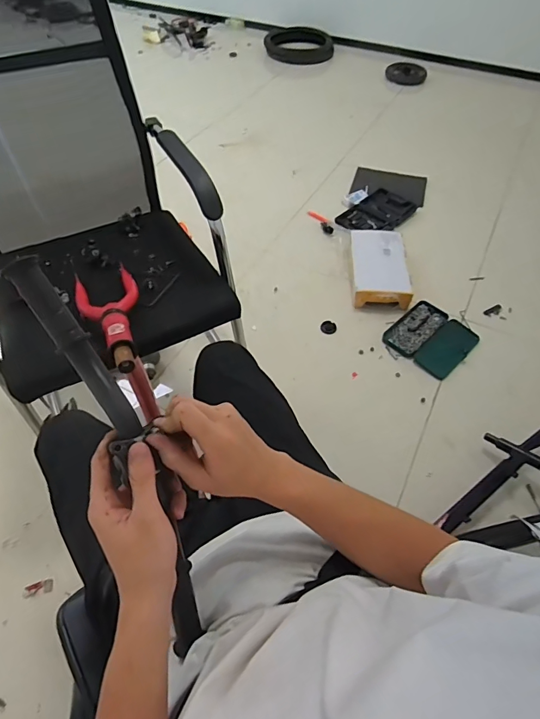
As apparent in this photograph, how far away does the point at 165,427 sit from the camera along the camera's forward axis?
1.210ft

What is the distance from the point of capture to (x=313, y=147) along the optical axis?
2336mm

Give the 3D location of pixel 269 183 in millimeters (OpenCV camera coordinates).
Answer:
(-1, -861, 2082)

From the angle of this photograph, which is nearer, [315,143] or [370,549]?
[370,549]

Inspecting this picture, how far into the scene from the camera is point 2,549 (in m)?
1.026

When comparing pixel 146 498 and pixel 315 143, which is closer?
pixel 146 498

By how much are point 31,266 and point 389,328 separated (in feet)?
4.126

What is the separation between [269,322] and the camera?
4.859ft

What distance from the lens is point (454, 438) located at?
1.213 m

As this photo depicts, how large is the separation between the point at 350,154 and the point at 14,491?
6.827 ft

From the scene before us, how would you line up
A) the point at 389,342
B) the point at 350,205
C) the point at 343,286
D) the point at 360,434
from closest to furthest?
the point at 360,434 → the point at 389,342 → the point at 343,286 → the point at 350,205

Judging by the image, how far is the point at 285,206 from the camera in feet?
6.325

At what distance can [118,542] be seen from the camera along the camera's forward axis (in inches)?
13.71

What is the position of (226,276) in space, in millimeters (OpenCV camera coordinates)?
(-98, -190, 968)

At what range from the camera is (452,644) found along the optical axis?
10.27 inches

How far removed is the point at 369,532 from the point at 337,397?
0.920m

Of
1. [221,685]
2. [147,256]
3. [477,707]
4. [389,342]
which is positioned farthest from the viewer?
[389,342]

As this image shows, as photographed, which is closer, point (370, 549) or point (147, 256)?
point (370, 549)

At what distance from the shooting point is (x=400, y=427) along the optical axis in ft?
4.208

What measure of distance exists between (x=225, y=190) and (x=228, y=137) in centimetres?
37.5

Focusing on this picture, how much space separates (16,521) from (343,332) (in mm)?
1092

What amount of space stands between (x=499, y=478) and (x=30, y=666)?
1.196 m

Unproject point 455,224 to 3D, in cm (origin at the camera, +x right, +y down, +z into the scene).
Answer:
(76.0, -55.5, 175.0)
